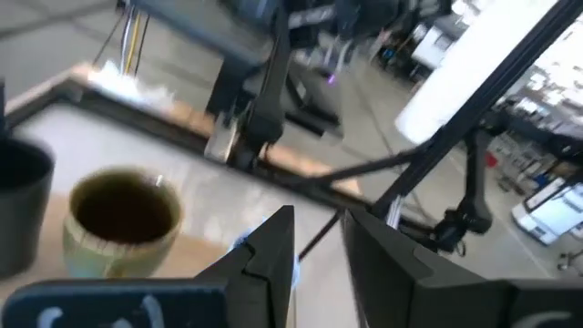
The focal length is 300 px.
- need to line the fingers up with the black cup at column 27, row 164, which way, left or right?
- left
- Camera distance of the black cup at column 27, row 164, in inches?
- about 10.4 inches
